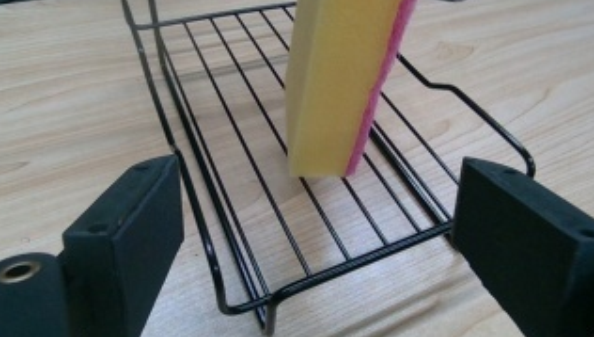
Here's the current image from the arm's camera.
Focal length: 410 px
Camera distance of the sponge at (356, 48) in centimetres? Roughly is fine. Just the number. 13
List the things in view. Sponge, wire rack, gripper fingers, wooden surface
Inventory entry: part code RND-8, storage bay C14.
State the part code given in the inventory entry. The part code is RND-8.
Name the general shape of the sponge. A rectangular block
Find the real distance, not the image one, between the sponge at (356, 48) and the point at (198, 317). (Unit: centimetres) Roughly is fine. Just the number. 13
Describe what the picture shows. A yellow and pink sponge stands upright at a black wire rack on a light wood-grain surface, with dark gripper fingers at either side.
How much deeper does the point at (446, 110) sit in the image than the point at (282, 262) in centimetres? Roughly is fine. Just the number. 8
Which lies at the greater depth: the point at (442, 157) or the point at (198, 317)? point at (442, 157)
